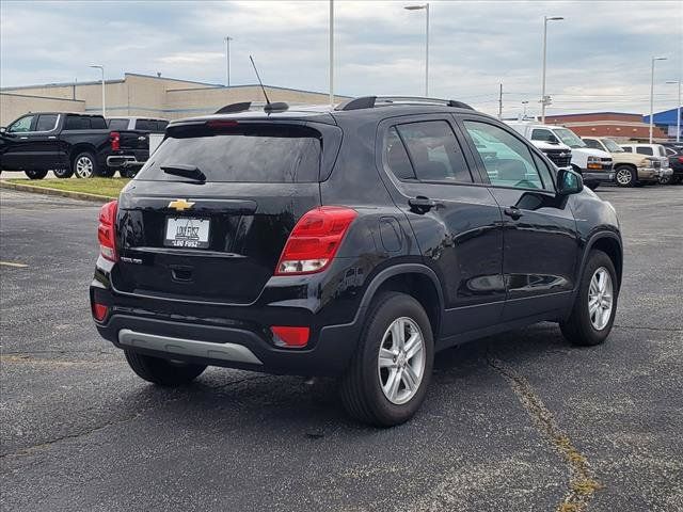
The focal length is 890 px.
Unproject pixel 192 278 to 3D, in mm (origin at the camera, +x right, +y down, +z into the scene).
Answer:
(-776, 120, 4617)

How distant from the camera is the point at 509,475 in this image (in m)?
4.03

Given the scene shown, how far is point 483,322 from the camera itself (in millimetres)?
5449

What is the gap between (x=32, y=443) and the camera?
182 inches

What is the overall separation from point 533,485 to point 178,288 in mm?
2049

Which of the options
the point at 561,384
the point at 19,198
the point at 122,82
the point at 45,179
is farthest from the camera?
the point at 122,82

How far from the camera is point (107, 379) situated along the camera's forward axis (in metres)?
5.83

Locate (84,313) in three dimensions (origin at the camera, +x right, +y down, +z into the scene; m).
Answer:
(-2.34, 0.52, 8.06)

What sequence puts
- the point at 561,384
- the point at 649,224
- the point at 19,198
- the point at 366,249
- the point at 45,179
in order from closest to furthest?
the point at 366,249, the point at 561,384, the point at 649,224, the point at 19,198, the point at 45,179

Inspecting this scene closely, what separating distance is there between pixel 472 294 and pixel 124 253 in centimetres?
203

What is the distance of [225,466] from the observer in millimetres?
4234

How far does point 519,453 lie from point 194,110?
230 feet

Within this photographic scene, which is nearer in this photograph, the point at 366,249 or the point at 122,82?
the point at 366,249

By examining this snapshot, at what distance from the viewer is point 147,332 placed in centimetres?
475

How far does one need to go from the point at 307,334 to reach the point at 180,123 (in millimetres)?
1664

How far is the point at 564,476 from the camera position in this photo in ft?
13.1

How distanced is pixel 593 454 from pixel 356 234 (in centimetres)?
157

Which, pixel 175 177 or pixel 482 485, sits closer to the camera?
pixel 482 485

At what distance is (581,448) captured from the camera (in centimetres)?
436

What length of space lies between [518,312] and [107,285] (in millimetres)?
2596

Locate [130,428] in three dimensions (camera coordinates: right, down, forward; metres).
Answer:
(-1.15, 0.94, 4.84)

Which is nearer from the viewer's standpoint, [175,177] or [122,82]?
[175,177]

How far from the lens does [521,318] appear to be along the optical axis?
5.83 meters
